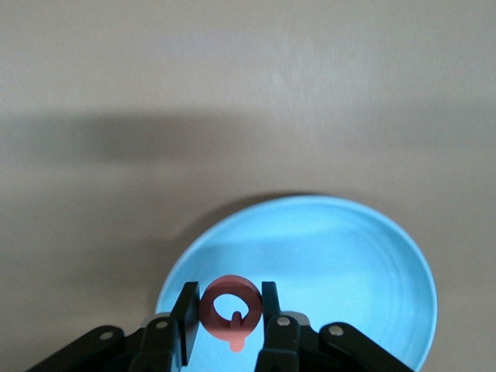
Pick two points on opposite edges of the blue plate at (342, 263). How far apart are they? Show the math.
Physical size: about 16.7 cm
Edge pixels: (194, 242), (436, 297)
Apparent size = sqrt((436 - 194)^2 + (297 - 242)^2) = 248 px
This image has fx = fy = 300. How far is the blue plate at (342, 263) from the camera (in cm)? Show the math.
Distance from the camera = focal length * physical size / apparent size = 300 * 16.7 / 248 = 20.2 cm
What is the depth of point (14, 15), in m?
0.168
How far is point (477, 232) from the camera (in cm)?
22.2
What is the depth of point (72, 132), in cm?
18.5
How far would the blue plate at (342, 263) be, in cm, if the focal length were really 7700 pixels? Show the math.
Distance from the camera = focal length * physical size / apparent size = 7700 * 16.7 / 248 = 518.5 cm
